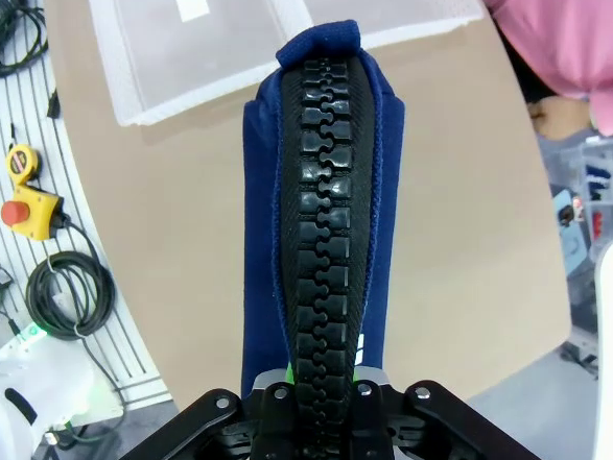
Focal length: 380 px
**Question:** distance from camera to the point at column 305, row 347 in metres? A rough figure will do. Number only.
**Answer:** 0.09

**Question:** how far between the point at column 105, row 16 and the point at column 305, row 347
[metres] A rough figure will do. Number only.
**Answer:** 0.46

**Question:** The point at column 366, row 116 or the point at column 105, row 16, farther from camera?
**Answer:** point at column 105, row 16

**Question:** I'm checking: the point at column 289, row 179 further than 0.2 m from the camera?
**Answer:** no

**Question:** Give me the range from the camera to the point at column 279, row 43. [metres] A rough figure will do. Number only.
**Answer:** 0.42

**Question:** How far from the camera would you say the point at column 101, row 180 is in metres? A rough figure will do. Number only.
**Answer:** 0.42

